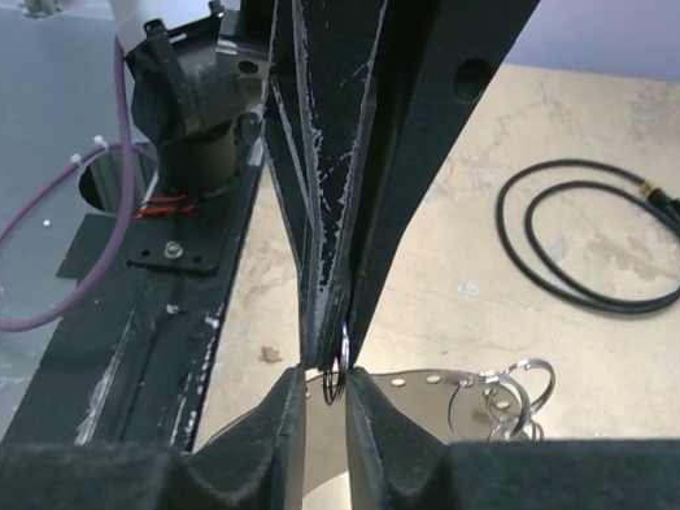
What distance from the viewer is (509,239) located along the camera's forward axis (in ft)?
1.56

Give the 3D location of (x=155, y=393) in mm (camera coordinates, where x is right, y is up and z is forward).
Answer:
(-120, -90, 363)

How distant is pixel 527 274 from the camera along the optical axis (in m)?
0.45

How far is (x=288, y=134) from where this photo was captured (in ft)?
0.49

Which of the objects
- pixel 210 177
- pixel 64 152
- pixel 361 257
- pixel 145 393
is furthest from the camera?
pixel 64 152

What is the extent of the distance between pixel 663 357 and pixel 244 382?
302 millimetres

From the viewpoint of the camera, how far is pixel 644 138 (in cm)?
58.3

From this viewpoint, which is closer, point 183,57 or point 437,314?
point 183,57

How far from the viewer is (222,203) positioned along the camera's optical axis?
0.47 m

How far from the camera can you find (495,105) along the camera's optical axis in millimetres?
600

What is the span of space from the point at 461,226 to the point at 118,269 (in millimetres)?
279

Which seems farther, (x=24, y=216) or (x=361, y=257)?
(x=24, y=216)

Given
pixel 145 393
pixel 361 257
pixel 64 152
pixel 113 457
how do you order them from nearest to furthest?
pixel 113 457
pixel 361 257
pixel 145 393
pixel 64 152

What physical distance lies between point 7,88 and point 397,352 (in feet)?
1.52

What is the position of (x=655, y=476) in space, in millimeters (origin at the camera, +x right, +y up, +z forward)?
(19, -13, 33)

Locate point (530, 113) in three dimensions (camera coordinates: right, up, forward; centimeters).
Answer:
(20.0, 14.9, 59.5)

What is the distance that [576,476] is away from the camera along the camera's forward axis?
34 millimetres

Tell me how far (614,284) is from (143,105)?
15.12 inches

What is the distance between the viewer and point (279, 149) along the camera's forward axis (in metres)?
0.17

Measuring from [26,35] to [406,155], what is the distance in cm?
64.7

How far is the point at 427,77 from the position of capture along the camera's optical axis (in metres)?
0.12

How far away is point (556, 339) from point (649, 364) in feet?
0.22

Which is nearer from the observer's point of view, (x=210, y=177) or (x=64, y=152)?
(x=210, y=177)
